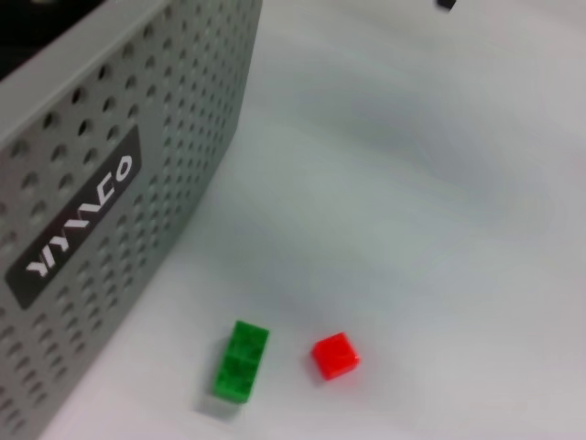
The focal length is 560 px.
Is the green block seen at (241, 362) farther from the camera than the small black label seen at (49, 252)? Answer farther if so, closer if not. Format: JSON
Answer:
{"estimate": "farther"}
To place the green block seen at (241, 362) at the small black label, which direction across the image would it travel, left or right? Format: JSON
Answer:
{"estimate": "left"}
Looking at the small black label, would the red block seen at (334, 355) have to come closer to the camera or go farther from it to end up there? Format: JSON
Answer:
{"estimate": "closer"}
in the image, relative to the small black label, is the red block seen at (334, 355) left or right? Format: JSON
Answer:
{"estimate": "right"}
Is a finger opening of 0.7cm too small for the red block seen at (334, 355)? Format: JSON
Answer:
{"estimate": true}
